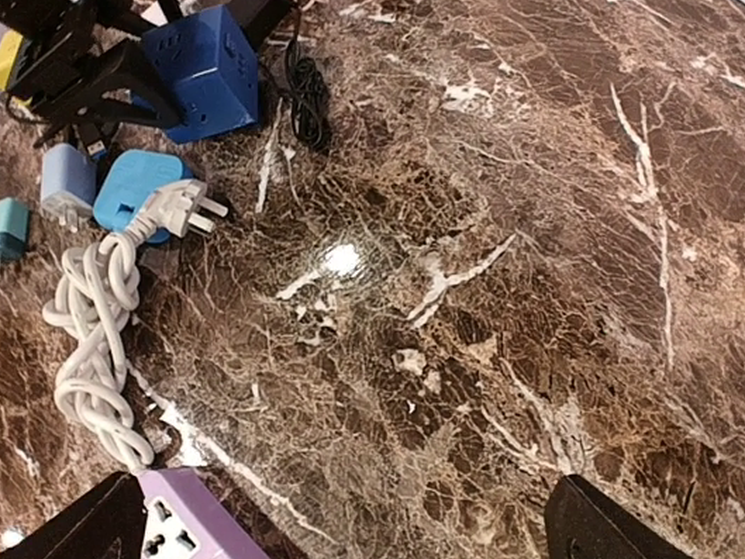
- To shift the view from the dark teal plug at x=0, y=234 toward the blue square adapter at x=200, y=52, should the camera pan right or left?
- right
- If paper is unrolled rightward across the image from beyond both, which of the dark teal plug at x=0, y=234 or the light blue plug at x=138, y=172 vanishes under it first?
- the dark teal plug
